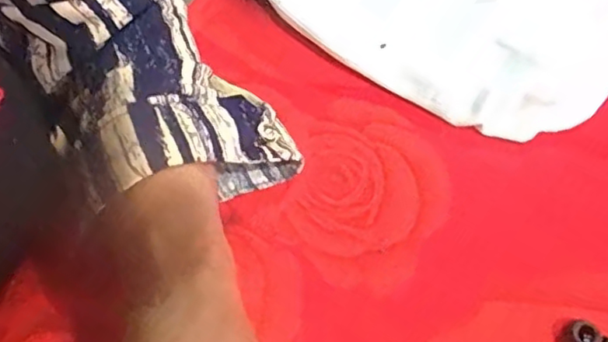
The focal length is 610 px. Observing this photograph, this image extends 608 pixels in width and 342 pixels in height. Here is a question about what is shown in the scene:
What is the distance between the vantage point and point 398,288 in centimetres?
28.7

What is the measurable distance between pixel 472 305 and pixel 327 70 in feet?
0.512

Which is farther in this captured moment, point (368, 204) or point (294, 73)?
point (294, 73)

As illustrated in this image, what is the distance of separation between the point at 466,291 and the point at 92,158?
0.598 ft

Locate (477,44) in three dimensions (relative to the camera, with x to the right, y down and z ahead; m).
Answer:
(0.094, -0.068, 0.338)

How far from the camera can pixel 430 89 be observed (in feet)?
1.105

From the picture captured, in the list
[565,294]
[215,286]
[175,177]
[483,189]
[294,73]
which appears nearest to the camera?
[215,286]

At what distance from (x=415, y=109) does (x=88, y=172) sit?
0.585 ft

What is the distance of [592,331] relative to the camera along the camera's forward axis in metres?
0.265

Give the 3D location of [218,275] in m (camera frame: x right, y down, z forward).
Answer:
(-0.032, 0.039, 0.226)

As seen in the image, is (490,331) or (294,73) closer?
(490,331)

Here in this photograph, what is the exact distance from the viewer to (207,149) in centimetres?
26.9

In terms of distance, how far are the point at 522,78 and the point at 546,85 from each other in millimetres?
14

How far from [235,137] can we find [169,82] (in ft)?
0.138

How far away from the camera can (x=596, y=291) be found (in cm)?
28.6

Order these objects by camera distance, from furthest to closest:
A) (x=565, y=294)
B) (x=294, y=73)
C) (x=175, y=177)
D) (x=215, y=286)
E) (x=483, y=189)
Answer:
(x=294, y=73) > (x=483, y=189) > (x=565, y=294) > (x=175, y=177) > (x=215, y=286)

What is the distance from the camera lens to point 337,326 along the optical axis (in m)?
0.276

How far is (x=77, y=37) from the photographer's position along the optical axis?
0.288 metres

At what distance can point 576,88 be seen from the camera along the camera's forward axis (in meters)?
0.333

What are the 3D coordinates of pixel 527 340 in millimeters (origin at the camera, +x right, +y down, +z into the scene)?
(98, 74, 274)

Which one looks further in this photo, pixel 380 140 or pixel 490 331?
pixel 380 140

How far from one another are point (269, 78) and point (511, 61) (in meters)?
0.131

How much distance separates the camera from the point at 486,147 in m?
0.329
